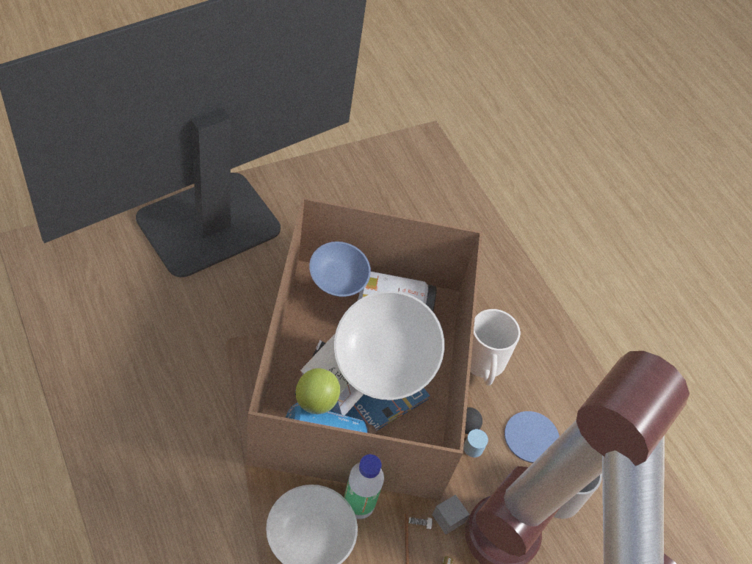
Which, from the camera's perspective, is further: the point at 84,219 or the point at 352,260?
the point at 352,260

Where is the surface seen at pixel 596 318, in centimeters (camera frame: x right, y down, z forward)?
(67.1, 11.0, 274.7)

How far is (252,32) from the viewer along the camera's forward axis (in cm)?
133.1

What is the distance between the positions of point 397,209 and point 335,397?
518 mm

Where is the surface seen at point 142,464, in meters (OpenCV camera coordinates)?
(-0.350, 0.273, 1.354)

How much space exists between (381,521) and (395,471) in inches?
3.47

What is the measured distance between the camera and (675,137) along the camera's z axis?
3.260m

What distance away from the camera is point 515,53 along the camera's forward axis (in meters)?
3.417

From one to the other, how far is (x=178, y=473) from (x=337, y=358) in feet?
0.971

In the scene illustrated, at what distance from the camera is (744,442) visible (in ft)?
8.402

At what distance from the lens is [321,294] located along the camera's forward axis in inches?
61.78

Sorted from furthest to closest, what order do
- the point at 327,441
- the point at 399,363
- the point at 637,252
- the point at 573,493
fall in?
the point at 637,252
the point at 399,363
the point at 327,441
the point at 573,493

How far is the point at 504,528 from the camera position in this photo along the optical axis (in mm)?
1233

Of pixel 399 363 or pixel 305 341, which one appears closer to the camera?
pixel 399 363

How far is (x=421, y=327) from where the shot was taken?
1.366 m

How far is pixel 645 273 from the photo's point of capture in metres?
2.874

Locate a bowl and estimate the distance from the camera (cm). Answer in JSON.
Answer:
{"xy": [311, 526], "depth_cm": 132.7}

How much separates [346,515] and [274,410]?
0.690ft
